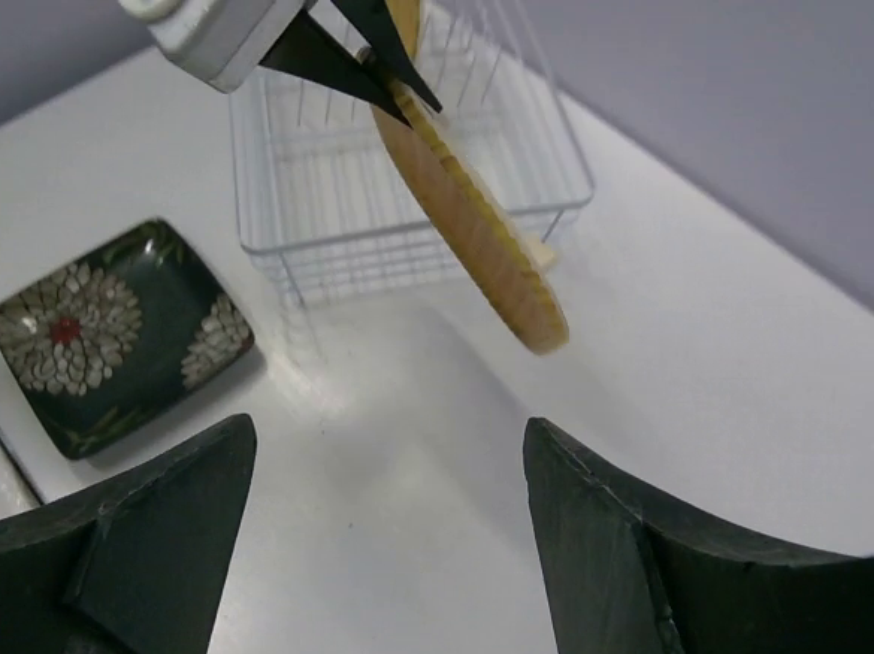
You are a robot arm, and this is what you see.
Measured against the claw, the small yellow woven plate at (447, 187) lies right.
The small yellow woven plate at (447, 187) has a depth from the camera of 0.275 meters.
